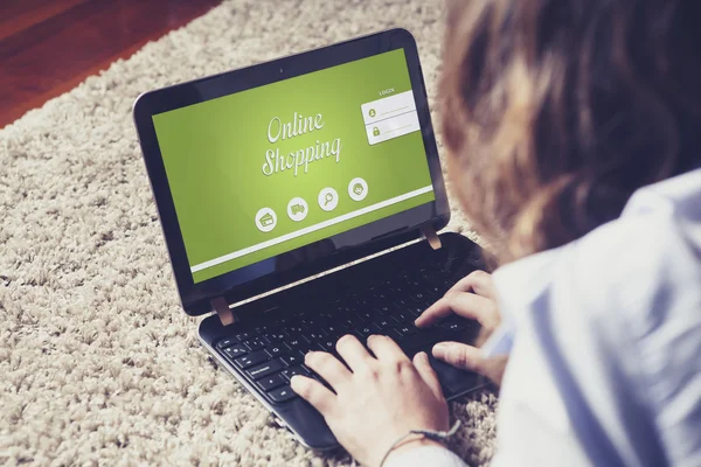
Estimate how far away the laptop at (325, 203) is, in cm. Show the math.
Edges: (238, 68), (336, 446)
Real size ≈ 33.2 cm
Size in pixels = √((336 - 238)² + (446 - 68)²) = 390 px
Focal length ≈ 1500 px
Depth = focal length × real size / size in pixels = 1500 × 33.2 / 390 = 127.7 cm
